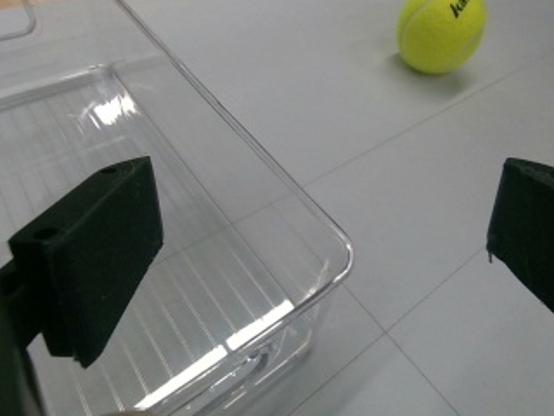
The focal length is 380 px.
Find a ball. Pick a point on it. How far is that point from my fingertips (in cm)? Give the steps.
Where the fingertips would meet: at (317, 191), depth ~ 10.8 cm
Ball: at (440, 32), depth ~ 26.9 cm
Forward = object depth - fingertip depth = 26.9 - 10.8 = 16.1 cm
Right of the fingertips ~ 9.6 cm
Down from the fingertips ~ -12.2 cm
Straight-line distance = sqrt(forward**2 + right**2 + down**2) = sqrt(16.1**2 + 9.6**2 + (-12.2)**2) = 22.4 cm
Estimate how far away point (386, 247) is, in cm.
20.4
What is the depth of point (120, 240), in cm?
7.9
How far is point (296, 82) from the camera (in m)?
0.290
